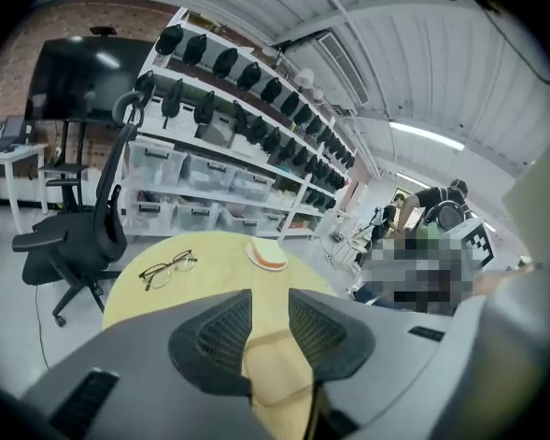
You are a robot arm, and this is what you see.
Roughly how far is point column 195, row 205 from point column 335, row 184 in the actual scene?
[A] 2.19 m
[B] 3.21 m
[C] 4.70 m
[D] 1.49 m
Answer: A
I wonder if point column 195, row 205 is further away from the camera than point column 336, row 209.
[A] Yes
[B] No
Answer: B
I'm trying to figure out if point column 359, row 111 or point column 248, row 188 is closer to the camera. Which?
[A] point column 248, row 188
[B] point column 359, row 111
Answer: A
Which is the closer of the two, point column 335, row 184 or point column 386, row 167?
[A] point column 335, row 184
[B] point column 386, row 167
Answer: A
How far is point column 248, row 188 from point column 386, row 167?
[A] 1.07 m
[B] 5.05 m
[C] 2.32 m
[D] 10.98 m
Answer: B
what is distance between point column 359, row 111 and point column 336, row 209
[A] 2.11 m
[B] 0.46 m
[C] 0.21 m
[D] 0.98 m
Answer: A
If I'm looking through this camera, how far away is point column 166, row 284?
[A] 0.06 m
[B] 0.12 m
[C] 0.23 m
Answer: C
